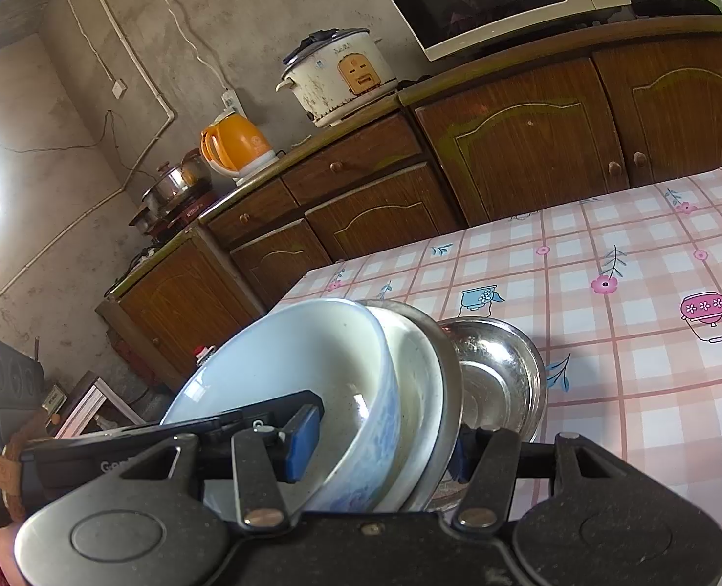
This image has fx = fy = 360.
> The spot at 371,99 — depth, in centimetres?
Somewhere near 81.9 cm.
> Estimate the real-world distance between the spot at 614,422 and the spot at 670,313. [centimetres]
It comes to 13.0 cm.
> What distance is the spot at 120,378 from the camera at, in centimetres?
That's 169.9 cm.
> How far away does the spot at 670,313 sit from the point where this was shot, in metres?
Approximately 0.246 m.
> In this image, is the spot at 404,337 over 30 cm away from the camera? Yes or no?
no
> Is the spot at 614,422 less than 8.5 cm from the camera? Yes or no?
no
